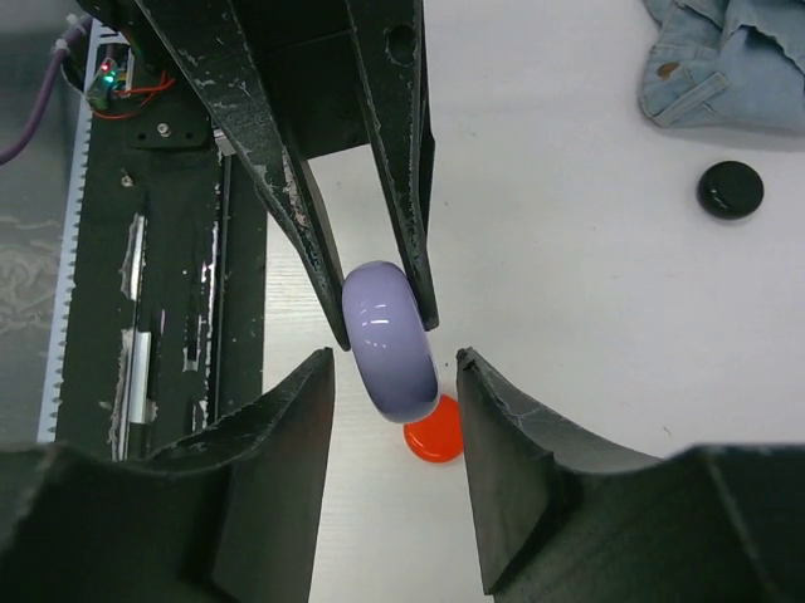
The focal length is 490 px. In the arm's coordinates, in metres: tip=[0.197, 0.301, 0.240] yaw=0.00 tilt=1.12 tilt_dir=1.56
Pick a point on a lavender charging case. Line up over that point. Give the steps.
Lavender charging case: pixel (386, 333)
Spot straight below the gripper: (396, 358)
Offset right in the image ≈ -0.002 m
Offset up in the image ≈ 0.004 m
Image right, in the arm's axes = (cos(yaw), sin(yaw)) = (cos(0.00), sin(0.00)) = (1.000, 0.000)
Image up, in the arm's axes = (-sin(yaw), cos(yaw)) = (0.000, 1.000)
Move = offset right × image right + offset up × image up = -0.002 × (1.000, 0.000) + 0.004 × (0.000, 1.000) = (-0.002, 0.004) m
New position = tip + move = (0.197, 0.301) + (-0.002, 0.004) = (0.195, 0.305) m
Distance to move = √((-0.002)² + 0.004²) = 0.004 m
Lined up already (within 0.02 m)? 0.004 < 0.02, so yes
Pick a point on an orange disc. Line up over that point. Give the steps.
Orange disc: pixel (434, 439)
Spot straight below the gripper: (396, 358)
Offset right in the image ≈ 0.029 m
Offset up in the image ≈ -0.032 m
Image right, in the arm's axes = (cos(yaw), sin(yaw)) = (cos(0.00), sin(0.00)) = (1.000, 0.000)
Image up, in the arm's axes = (-sin(yaw), cos(yaw)) = (0.000, 1.000)
Move = offset right × image right + offset up × image up = 0.029 × (1.000, 0.000) + (-0.032) × (0.000, 1.000) = (0.029, -0.032) m
New position = tip + move = (0.197, 0.301) + (0.029, -0.032) = (0.226, 0.269) m
Distance to move = √(0.029² + (-0.032)²) = 0.043 m
Lined up already (within 0.02 m)? 0.043 ≥ 0.02, so no
